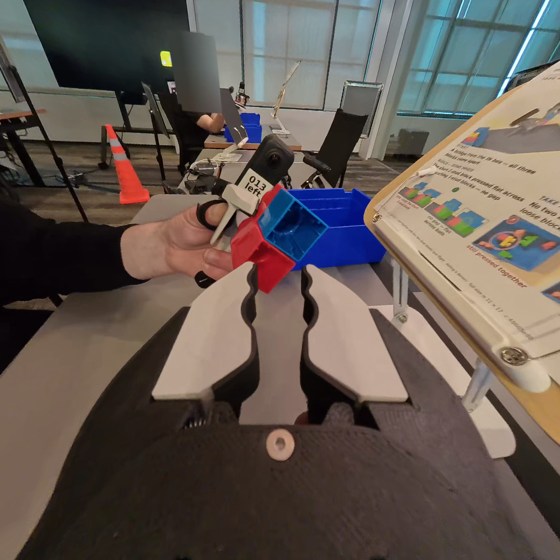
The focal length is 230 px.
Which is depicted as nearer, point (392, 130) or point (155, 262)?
point (155, 262)

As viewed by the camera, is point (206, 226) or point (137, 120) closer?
point (206, 226)

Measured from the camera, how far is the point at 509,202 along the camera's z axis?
8.06 inches

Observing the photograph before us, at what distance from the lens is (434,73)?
4.355 m

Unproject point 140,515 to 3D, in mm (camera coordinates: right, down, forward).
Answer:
(-24, 41, 41)

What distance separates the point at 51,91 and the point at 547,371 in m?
6.094

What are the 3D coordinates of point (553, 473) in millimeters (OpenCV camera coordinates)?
(283, 201, 243)

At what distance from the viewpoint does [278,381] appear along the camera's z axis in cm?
30.4

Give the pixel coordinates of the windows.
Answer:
[306,55]

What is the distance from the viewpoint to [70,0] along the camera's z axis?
253.1 cm

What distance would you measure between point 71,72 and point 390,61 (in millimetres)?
4739

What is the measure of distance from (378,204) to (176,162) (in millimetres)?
4221

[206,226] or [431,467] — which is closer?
[431,467]

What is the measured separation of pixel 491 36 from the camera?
416.7 cm

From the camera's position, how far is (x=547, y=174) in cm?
19.6

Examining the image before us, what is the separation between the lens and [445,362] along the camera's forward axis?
0.335m

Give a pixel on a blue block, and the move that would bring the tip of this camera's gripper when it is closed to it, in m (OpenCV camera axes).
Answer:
(291, 229), offset (0.007, -0.029, 0.025)

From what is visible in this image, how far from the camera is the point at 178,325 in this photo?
0.280 feet

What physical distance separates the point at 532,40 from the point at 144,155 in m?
7.251
